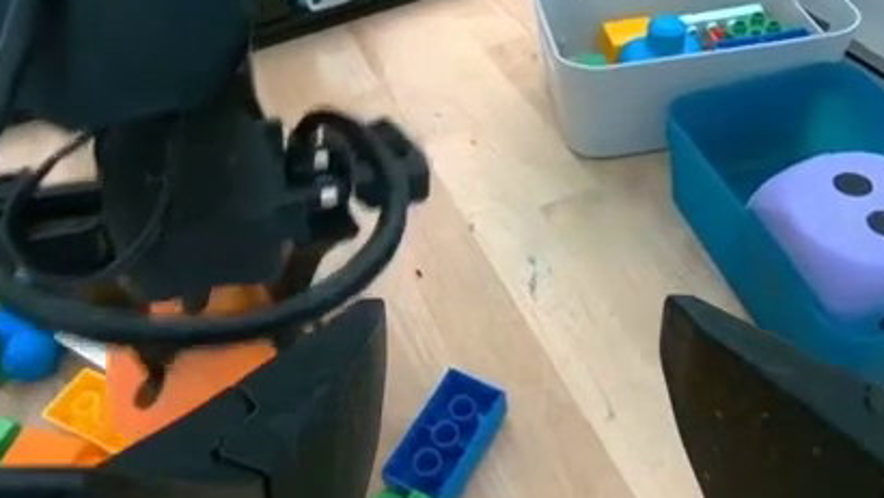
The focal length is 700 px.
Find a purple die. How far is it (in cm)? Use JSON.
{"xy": [869, 229], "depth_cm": 31.0}
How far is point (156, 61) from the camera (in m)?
0.15
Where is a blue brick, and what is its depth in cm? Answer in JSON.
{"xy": [443, 447], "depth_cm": 32.4}
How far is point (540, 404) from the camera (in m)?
0.36
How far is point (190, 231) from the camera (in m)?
0.20
